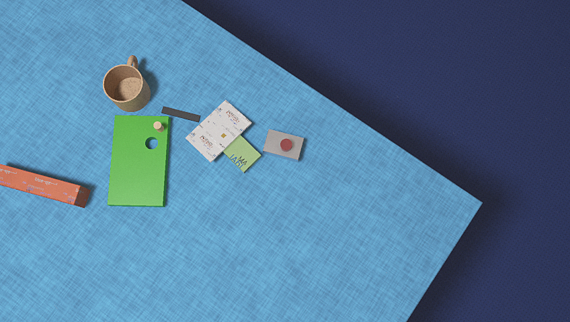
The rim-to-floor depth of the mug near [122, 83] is 6.3 cm.
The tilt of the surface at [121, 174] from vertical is 90 degrees.
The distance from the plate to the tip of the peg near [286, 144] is 1.4 cm.
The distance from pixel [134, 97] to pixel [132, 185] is 16.4 cm.
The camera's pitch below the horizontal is 78 degrees.
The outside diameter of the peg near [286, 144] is 2.2 cm.
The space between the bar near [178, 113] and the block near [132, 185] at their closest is 0.7 cm.
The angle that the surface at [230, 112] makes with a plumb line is 74 degrees.
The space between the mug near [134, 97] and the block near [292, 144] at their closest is 24.5 cm.
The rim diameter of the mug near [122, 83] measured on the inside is 7.0 cm.
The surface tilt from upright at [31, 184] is 90 degrees.
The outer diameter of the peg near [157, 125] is 1.5 cm.
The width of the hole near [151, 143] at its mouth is 2.5 cm.
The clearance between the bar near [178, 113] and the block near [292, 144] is 13.8 cm.
